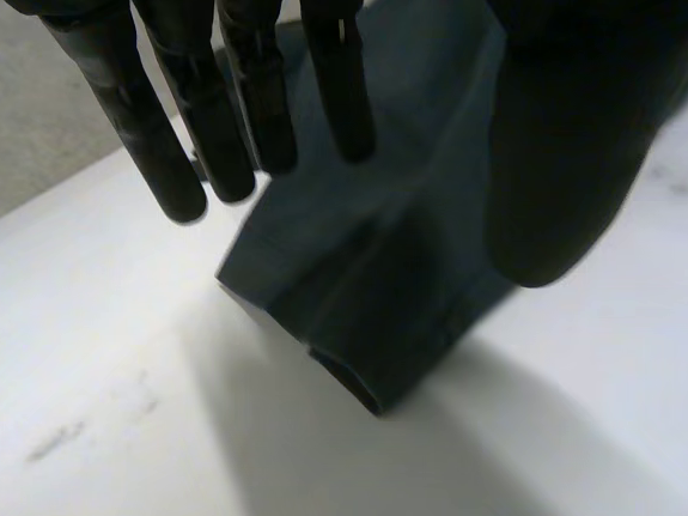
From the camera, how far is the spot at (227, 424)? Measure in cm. 17.9 centimeters
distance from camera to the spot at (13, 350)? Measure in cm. 29.6 centimeters
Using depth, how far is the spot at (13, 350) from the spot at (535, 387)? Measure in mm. 311 millimeters
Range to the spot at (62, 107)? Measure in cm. 63.8 centimeters
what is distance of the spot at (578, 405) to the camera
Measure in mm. 143 millimeters
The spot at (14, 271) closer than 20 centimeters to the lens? no
